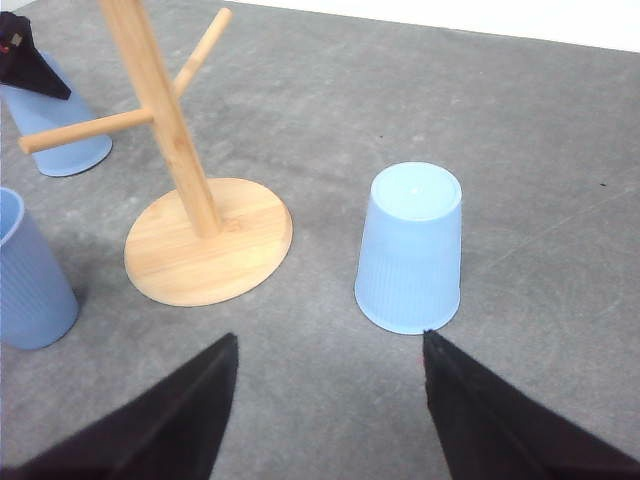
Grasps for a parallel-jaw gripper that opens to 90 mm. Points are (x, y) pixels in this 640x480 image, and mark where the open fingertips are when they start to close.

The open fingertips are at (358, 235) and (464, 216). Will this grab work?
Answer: Yes

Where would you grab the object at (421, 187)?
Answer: [[349, 227], [475, 238]]

